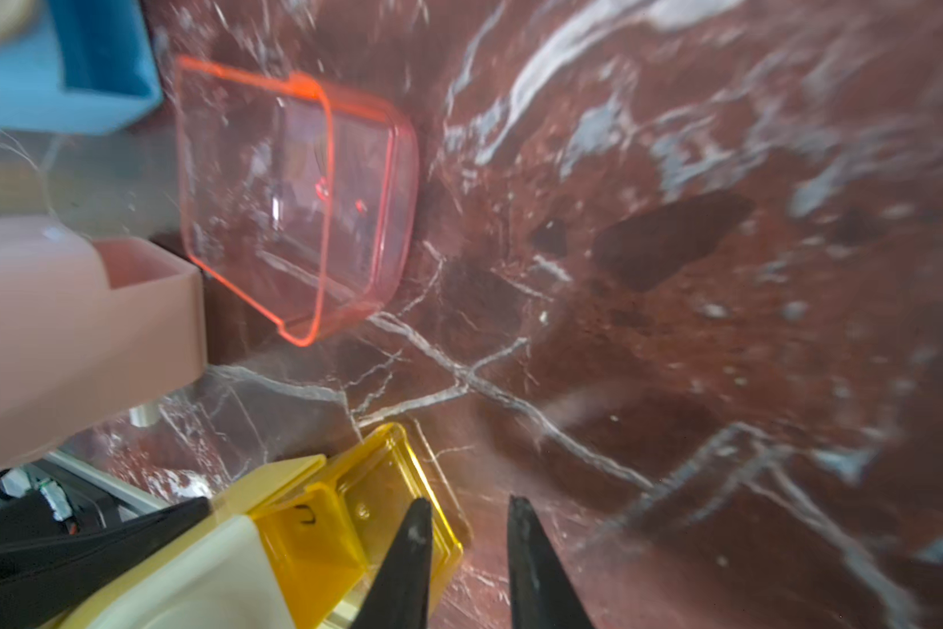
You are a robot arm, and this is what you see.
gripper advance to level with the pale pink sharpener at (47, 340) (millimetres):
41
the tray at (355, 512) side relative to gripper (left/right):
left
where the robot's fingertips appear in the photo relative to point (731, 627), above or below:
above
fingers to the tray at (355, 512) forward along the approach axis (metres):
0.023
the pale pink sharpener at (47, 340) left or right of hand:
left
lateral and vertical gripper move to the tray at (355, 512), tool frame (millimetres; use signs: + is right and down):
(-38, 30)
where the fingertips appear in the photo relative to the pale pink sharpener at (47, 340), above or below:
below
